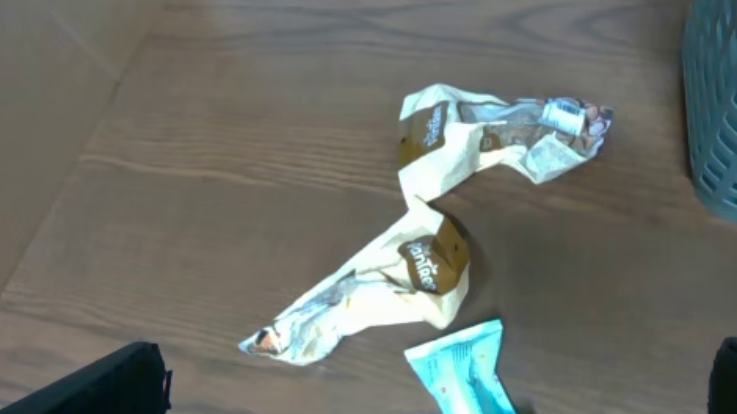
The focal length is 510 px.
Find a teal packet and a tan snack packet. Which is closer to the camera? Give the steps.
Teal packet: at (453, 363), depth ≈ 40.5 cm
Tan snack packet: at (468, 132), depth ≈ 49.0 cm
Depths: 40.5 < 49.0
Closer: teal packet
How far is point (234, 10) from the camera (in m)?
0.729
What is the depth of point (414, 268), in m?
0.450
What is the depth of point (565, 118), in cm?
50.5
